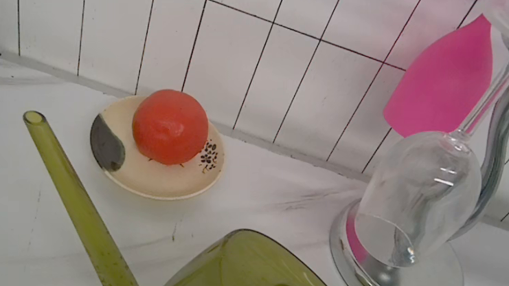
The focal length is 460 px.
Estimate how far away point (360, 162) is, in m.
0.627
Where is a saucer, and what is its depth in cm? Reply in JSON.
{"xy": [152, 178], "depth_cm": 49.9}
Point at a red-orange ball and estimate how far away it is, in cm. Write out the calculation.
Location: (171, 125)
Edge pixels: (134, 114), (207, 141)
Size in pixels = sqrt((207 - 134)^2 + (141 - 114)^2) = 78 px
True size ≈ 8.5 cm
Depth = focal length * true size / size in pixels = 460 * 8.5 / 78 = 50.1 cm
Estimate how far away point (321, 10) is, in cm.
50.9
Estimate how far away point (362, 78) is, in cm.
55.0
